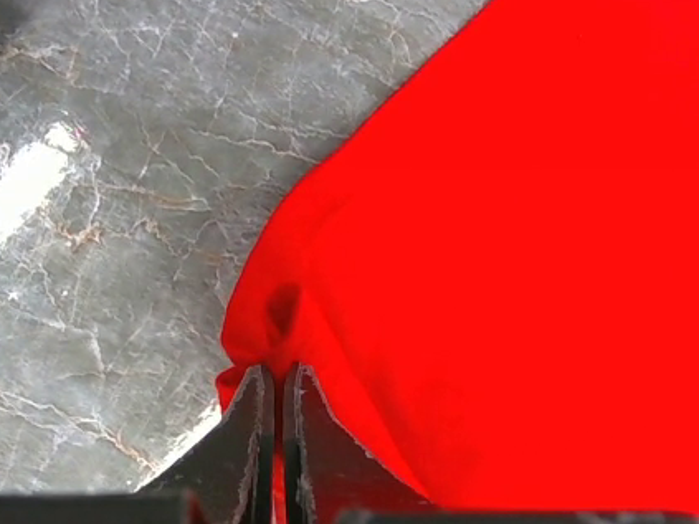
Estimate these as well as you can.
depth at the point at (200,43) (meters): 0.19
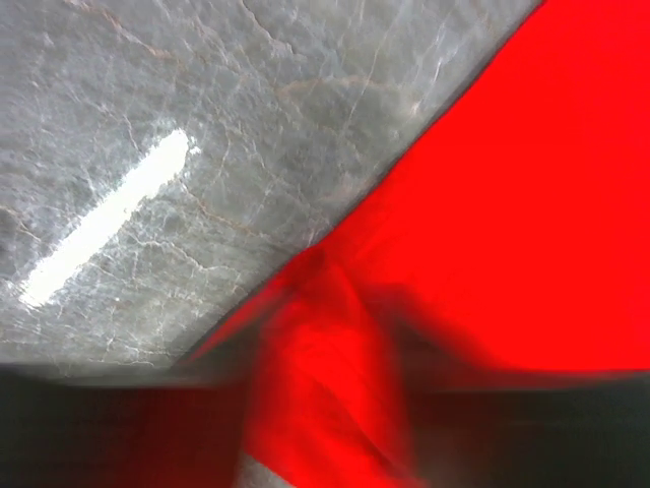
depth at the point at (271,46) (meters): 0.16
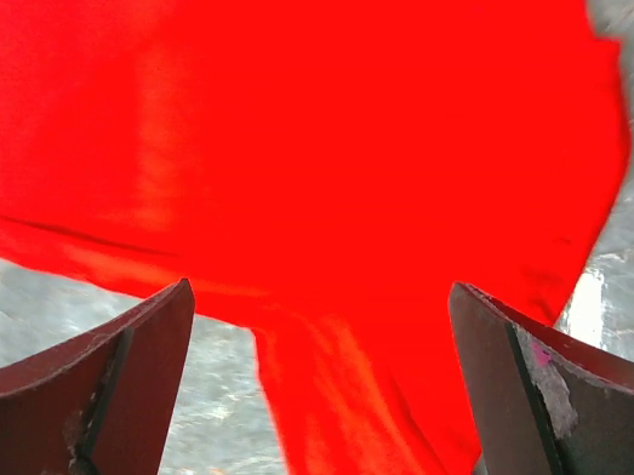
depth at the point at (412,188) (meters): 0.29
